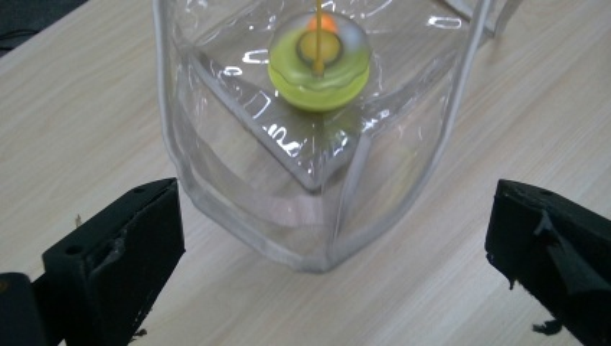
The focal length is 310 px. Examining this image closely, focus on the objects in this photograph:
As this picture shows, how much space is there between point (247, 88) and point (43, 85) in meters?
0.217

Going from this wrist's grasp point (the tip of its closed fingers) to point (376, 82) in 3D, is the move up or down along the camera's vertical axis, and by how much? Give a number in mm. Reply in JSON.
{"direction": "up", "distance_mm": 95}

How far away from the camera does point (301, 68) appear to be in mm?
246

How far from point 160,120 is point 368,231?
0.221 m

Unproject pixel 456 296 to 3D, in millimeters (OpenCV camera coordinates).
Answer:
(119, 98, 247)

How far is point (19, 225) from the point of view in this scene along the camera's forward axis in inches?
11.08

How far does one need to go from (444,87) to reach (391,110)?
2.28 inches

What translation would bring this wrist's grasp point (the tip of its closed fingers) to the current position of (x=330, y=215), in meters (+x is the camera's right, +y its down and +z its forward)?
(0.012, 0.029, 0.156)

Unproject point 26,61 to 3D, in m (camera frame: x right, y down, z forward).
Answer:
(-0.300, -0.121, 0.334)

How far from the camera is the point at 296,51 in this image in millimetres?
248

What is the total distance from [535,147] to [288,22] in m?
0.243

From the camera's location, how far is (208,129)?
0.981 feet

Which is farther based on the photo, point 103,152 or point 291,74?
point 103,152

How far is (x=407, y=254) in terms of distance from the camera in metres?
0.257

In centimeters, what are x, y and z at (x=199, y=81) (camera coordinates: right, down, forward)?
(-10.7, -9.2, 31.4)

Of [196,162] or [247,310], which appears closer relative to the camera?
[247,310]

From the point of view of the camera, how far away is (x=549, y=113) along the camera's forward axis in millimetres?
288

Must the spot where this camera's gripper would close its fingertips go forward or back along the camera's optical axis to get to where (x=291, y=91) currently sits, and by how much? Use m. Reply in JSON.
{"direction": "forward", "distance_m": 0.136}

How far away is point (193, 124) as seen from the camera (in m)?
0.301

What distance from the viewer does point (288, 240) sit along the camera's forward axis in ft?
0.870

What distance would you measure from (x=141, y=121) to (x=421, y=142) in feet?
0.879

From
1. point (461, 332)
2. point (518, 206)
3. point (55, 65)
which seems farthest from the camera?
point (55, 65)

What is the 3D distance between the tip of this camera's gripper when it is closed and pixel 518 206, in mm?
56

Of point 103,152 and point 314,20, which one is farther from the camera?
point 103,152

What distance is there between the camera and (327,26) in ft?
0.829

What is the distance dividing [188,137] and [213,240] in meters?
0.100

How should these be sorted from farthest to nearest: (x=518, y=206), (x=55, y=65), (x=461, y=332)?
(x=55, y=65) → (x=461, y=332) → (x=518, y=206)
